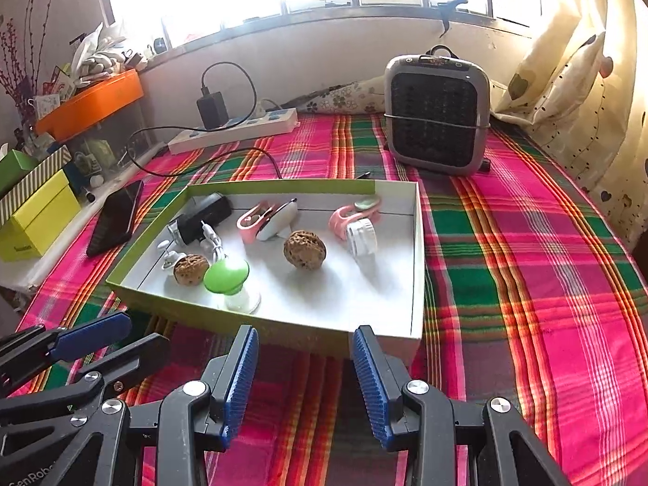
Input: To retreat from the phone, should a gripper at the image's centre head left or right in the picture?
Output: right
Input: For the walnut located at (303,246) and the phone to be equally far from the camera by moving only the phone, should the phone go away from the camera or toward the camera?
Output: toward the camera
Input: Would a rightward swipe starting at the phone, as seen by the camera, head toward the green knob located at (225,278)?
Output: yes
